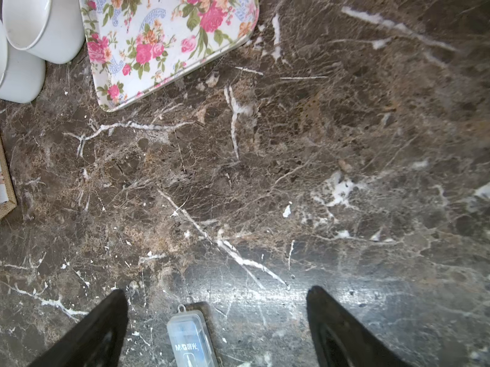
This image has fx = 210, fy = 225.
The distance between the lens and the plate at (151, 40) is 244 millimetres.
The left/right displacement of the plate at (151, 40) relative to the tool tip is 79 millimetres left.
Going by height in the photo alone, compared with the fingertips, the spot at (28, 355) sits lower.
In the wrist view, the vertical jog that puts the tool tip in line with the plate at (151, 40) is 119 millimetres up.
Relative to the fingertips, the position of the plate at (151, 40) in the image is higher.
